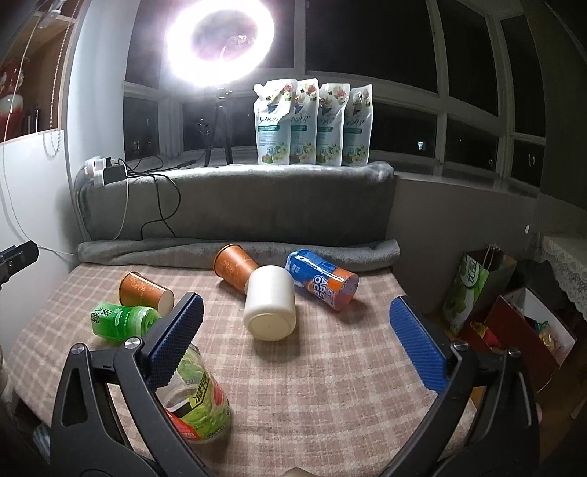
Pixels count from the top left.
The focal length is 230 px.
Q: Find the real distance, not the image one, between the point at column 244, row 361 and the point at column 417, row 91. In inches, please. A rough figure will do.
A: about 57 inches
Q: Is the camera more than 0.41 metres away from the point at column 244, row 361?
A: no
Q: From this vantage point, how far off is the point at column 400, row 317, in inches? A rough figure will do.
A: about 4 inches
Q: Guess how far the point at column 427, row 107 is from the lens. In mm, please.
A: about 1007 millimetres
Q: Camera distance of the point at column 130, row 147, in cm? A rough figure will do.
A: about 75 centimetres
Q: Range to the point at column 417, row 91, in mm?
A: about 974 millimetres
